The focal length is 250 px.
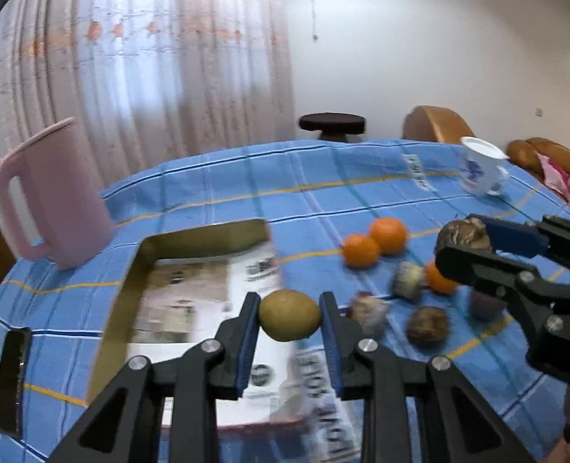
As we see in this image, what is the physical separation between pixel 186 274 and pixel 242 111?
170.1 cm

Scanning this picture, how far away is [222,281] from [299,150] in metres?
0.276

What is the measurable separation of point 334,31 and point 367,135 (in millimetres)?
1200

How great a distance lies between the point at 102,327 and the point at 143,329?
0.190ft

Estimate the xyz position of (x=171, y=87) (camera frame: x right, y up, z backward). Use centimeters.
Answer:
(-60.1, 76.3, -103.5)

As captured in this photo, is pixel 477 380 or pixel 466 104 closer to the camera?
pixel 477 380

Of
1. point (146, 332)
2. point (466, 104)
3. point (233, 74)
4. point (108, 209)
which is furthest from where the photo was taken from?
point (466, 104)

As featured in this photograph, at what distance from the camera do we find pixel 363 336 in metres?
0.083

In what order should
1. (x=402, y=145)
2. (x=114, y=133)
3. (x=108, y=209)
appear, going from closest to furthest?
1. (x=108, y=209)
2. (x=402, y=145)
3. (x=114, y=133)

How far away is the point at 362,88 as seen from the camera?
6.959ft

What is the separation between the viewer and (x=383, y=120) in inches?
88.61

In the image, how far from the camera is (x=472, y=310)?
170mm

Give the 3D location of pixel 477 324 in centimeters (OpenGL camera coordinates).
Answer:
(18.2, -8.7, -16.6)

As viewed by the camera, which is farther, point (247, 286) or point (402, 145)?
point (402, 145)

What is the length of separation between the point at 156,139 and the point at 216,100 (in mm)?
499

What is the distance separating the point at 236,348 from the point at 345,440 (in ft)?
0.381

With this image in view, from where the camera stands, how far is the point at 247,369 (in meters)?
0.077

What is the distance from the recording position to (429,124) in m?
1.176

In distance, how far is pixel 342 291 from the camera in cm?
22.4

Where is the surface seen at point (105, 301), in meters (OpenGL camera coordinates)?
(-0.208, -0.079, -0.219)

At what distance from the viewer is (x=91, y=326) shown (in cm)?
18.9

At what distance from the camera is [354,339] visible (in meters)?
0.081

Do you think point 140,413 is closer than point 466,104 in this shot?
Yes
